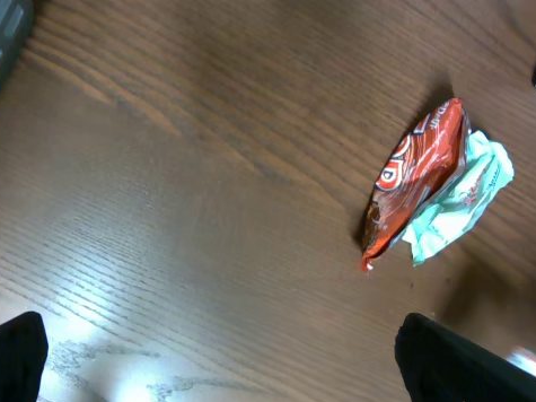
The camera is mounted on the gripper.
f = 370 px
how far is the orange-red snack wrapper @ (424,165) in front of gripper along the direction its pointing
Answer in meters. Tell me briefly.
Roughly 0.224 metres ahead of the tips.

how far is the mint-green pouch @ (445,218) in front of gripper along the direction its pointing
Answer in meters. Tell me briefly.
Roughly 0.195 metres ahead of the tips.

You're trying to reach the orange-red snack wrapper @ (424,165). Move left or right? Tell me briefly.
Easy: right.

In which lateral direction, left or right, does the mint-green pouch @ (445,218) sit relative to the gripper? Tell me briefly.
Confirmed: right.

